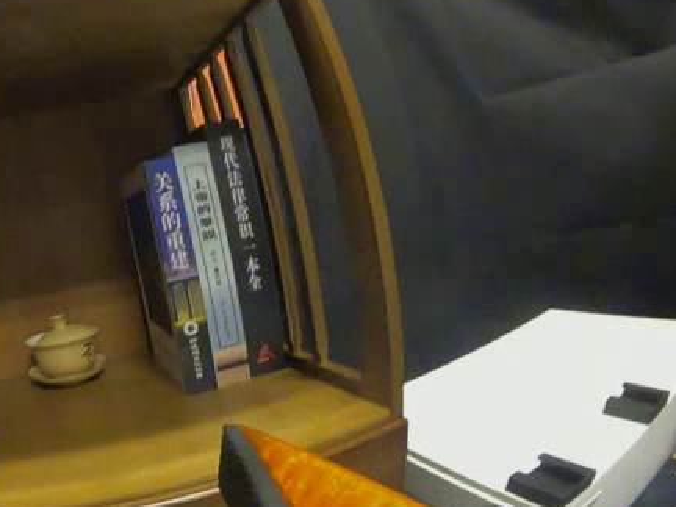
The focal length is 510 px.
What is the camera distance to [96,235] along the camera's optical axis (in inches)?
23.48

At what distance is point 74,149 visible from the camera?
0.58 m

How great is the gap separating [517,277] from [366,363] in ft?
3.45

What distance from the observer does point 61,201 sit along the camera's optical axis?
1.883 feet

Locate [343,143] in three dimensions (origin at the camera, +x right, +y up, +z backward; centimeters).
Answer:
(0.7, 8.7, -36.1)

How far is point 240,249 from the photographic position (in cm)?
48.2

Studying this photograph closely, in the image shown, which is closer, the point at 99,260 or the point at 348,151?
the point at 348,151

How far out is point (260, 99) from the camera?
0.46 m

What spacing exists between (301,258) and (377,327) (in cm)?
11.9

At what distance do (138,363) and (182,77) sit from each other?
16.31 inches

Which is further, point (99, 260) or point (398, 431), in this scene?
point (99, 260)

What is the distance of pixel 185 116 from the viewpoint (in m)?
0.65

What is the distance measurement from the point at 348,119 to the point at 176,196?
0.637ft

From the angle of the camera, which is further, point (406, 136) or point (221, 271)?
point (406, 136)

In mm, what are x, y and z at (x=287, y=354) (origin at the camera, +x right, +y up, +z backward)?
(-47, -114, -508)

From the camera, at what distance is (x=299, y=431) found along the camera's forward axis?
0.37 meters

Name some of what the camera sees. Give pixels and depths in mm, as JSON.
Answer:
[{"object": "lidded teacup", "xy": [63, 346], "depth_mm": 476}]

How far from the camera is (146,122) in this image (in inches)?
25.26
